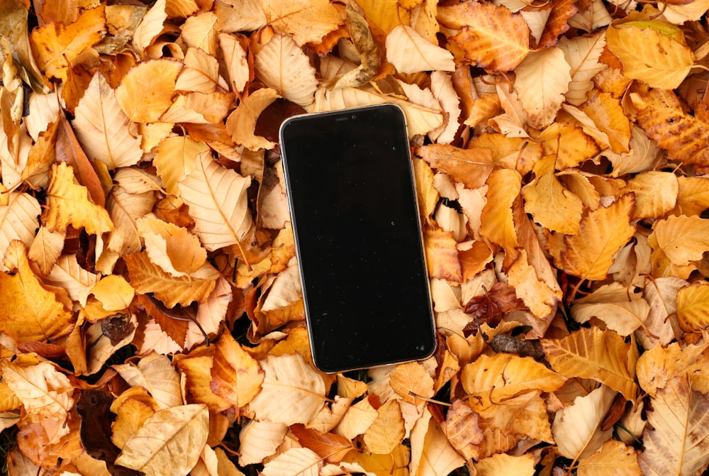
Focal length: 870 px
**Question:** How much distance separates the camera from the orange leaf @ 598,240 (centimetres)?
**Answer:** around 52.5 centimetres

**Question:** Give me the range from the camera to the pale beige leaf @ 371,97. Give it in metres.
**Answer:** around 0.535 metres

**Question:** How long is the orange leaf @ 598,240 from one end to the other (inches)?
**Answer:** around 2.4 inches

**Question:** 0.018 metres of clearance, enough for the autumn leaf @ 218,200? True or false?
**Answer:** false

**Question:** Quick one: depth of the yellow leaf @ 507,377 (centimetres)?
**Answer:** around 52.6 centimetres

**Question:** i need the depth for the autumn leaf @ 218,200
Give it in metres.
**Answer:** around 0.530 metres

